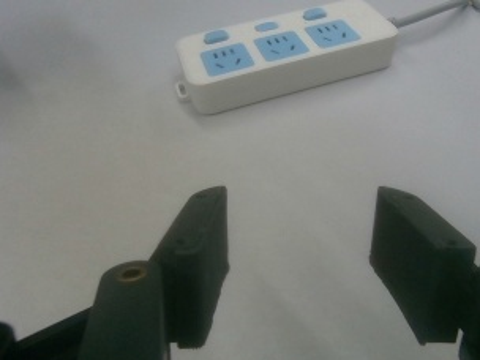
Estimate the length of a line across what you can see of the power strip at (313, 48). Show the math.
Actual span ≈ 16.5 cm
Endpoints: (185, 78), (396, 29)
Span in pixels = √((396 - 185)² + (78 - 29)²) = 217 px
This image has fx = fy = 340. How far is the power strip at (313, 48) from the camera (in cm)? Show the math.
Depth = focal length · actual span / span in pixels = 340 · 16.5 / 217 = 25.9 cm
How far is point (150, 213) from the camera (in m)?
0.207
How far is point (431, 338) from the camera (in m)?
0.075
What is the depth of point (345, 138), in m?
0.236
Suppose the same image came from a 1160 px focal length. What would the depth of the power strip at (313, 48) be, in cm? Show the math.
Depth = focal length · actual span / span in pixels = 1160 · 16.5 / 217 = 88.2 cm
